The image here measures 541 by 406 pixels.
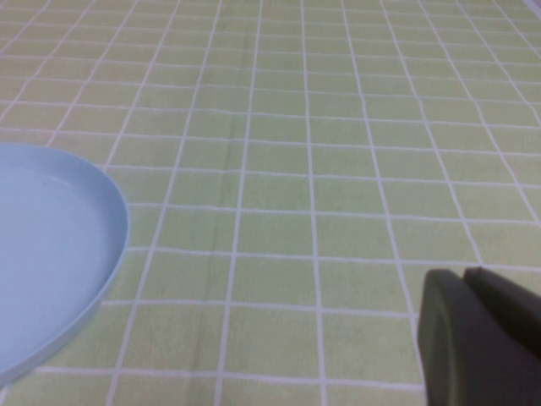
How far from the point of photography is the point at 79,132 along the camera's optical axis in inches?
15.85

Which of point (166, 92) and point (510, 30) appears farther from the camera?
point (510, 30)

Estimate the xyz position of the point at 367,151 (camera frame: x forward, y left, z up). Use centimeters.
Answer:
(39.9, -7.6, 4.8)

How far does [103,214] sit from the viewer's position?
327 millimetres

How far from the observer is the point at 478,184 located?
373 millimetres

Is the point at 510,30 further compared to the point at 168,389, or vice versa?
the point at 510,30

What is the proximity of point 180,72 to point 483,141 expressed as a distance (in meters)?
0.276

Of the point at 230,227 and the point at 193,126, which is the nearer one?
the point at 230,227

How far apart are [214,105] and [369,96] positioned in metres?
0.141

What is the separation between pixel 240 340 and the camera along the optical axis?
0.264 metres

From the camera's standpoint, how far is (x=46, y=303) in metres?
0.275

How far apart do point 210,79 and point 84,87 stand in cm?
11.2

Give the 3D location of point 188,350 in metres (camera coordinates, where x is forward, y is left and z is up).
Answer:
(0.259, 0.040, -0.069)

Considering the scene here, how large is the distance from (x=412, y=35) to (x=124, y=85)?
1.064 ft

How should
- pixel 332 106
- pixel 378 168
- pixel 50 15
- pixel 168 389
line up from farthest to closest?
pixel 50 15 > pixel 332 106 > pixel 378 168 > pixel 168 389

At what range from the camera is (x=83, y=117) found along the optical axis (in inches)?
16.50

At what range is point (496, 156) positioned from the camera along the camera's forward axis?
1.315 feet

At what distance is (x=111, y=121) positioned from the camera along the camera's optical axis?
0.416 metres

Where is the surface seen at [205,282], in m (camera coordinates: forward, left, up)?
(0.292, 0.036, -0.039)

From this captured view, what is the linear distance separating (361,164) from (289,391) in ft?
0.643

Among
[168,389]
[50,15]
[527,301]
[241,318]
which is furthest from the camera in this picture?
[50,15]

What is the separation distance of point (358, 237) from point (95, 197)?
0.173 m

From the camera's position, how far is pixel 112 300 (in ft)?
0.919
